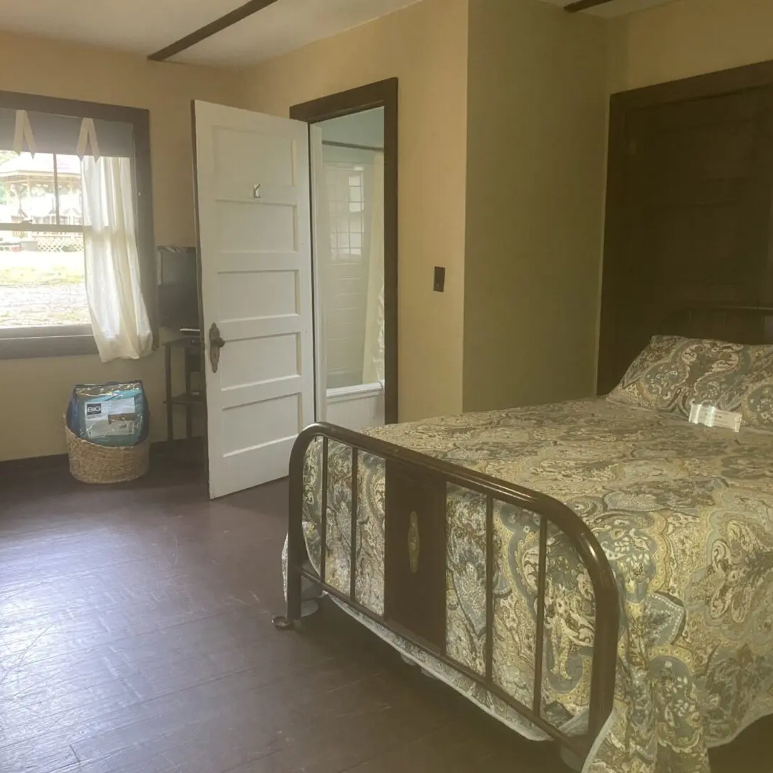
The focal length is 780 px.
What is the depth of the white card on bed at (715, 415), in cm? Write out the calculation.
Endpoints: (689, 411), (741, 423)
Real size ≈ 19.5 cm
Size in the image = √((741 - 689)² + (423 - 411)²) = 53 px
Distance = focal length × real size / size in the image = 780 × 19.5 / 53 = 287.0 cm
